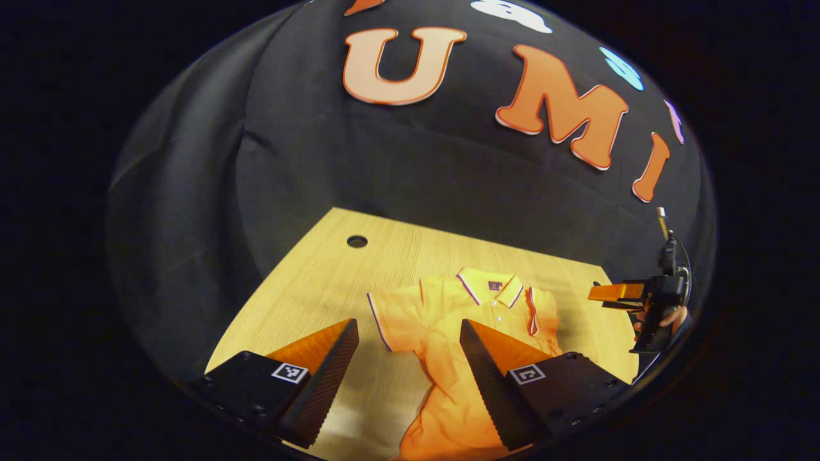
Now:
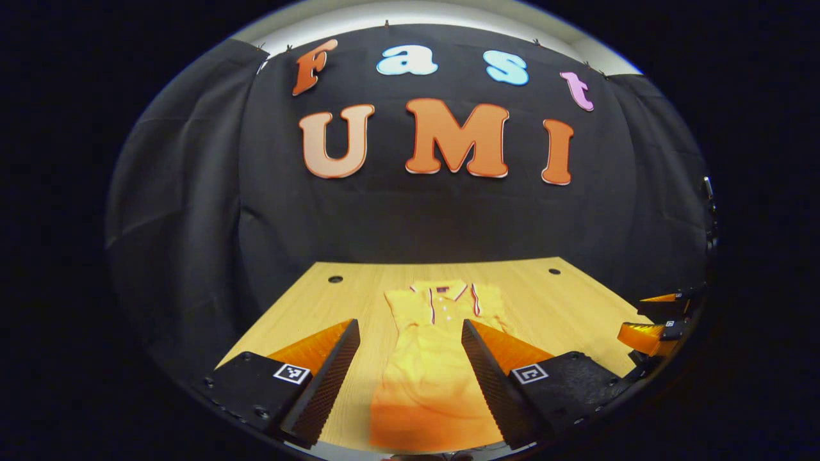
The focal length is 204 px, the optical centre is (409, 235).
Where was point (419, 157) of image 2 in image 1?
[517, 109]
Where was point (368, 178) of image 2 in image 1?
[434, 114]
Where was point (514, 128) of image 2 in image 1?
[627, 125]
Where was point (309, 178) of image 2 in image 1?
[344, 100]
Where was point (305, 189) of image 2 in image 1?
[335, 113]
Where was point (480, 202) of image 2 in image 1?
[567, 186]
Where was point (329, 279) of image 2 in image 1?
[349, 239]
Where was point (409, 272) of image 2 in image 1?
[454, 247]
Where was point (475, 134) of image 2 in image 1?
[591, 112]
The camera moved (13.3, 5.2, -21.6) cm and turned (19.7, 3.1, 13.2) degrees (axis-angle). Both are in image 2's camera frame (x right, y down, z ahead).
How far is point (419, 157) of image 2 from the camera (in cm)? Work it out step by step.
Same point in image 1: (517, 109)
Lens distortion: too large to triangulate
Depth by eye ≈ 67.0 cm
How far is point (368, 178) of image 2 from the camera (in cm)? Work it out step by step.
Same point in image 1: (434, 114)
Lens distortion: too large to triangulate
Depth by eye ≈ 70.5 cm
